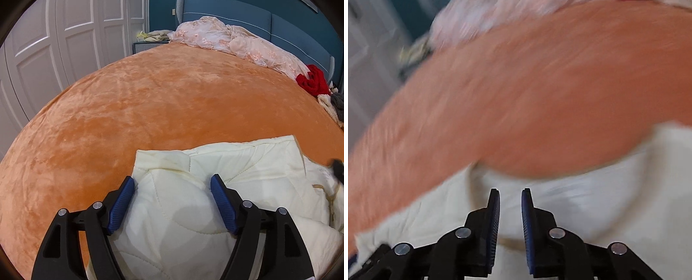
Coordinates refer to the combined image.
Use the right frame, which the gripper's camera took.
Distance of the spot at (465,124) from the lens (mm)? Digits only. 308
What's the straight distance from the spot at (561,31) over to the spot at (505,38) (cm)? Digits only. 21.5
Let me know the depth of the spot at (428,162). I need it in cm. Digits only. 27.3
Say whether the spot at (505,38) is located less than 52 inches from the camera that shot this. yes
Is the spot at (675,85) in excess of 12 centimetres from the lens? yes
